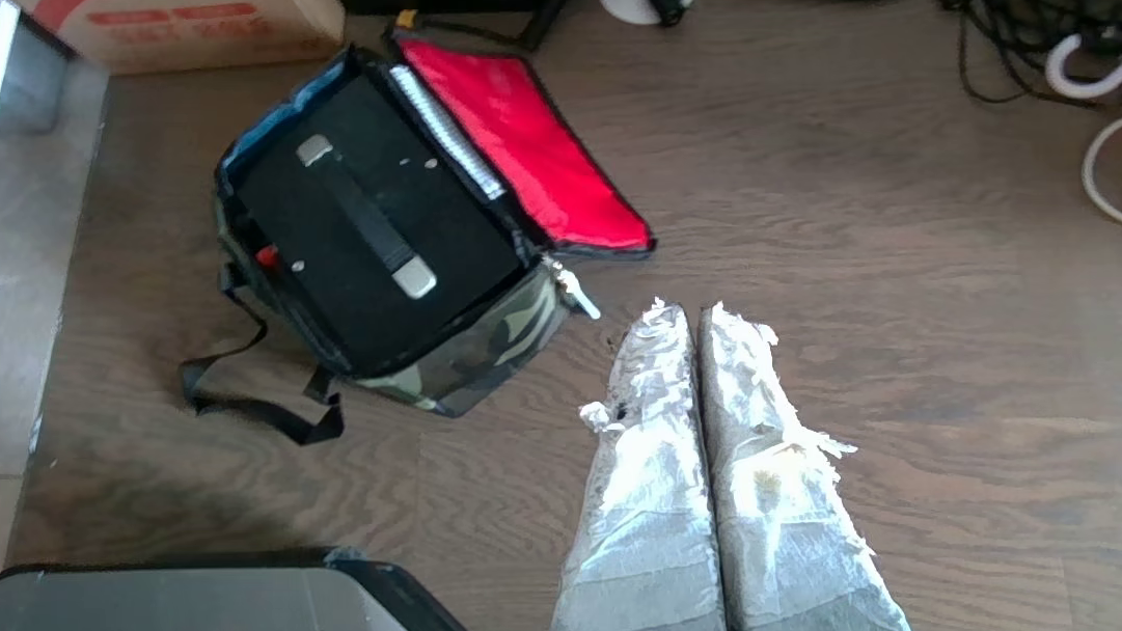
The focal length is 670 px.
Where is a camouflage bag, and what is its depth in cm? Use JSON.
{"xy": [477, 113], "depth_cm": 62.7}
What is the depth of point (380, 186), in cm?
59.2
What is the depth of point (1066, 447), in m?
0.631
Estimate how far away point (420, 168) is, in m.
0.594
